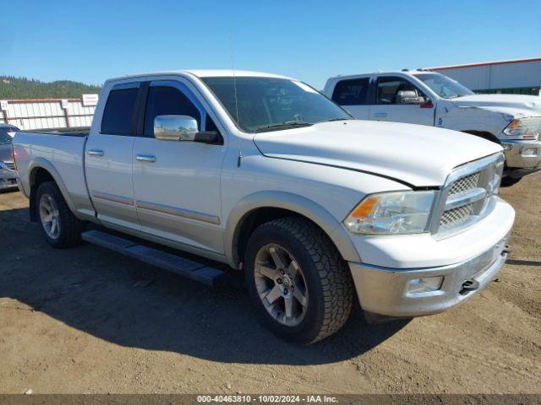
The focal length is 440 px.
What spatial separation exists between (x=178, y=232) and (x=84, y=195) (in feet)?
5.42

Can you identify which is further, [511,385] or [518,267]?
[518,267]

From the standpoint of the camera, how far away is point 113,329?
11.5 ft

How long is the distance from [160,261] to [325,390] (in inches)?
74.0

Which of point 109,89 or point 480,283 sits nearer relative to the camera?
point 480,283

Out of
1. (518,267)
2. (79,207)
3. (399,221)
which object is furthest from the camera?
(79,207)

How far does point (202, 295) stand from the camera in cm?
405

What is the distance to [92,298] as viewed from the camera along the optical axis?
4094mm

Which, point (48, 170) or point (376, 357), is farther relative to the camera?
point (48, 170)

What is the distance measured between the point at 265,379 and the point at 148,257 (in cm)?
175

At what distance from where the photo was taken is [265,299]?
3270 mm

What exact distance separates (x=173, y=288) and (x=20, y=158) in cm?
328

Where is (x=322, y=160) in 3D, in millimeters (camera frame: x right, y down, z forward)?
(342, -275, 2879)

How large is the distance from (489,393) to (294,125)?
2.35m

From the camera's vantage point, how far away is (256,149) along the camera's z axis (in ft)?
10.5

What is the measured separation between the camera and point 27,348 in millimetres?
3301

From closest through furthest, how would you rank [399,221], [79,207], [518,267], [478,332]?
[399,221] < [478,332] < [518,267] < [79,207]

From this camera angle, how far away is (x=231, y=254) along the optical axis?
347 centimetres

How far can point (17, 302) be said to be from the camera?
4098mm

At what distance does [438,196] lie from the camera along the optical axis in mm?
2596

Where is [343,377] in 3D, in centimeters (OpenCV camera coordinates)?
(46, 111, 278)

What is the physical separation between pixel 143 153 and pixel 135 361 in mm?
1830

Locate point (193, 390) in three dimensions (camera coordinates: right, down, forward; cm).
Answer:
(-48, 117, 273)
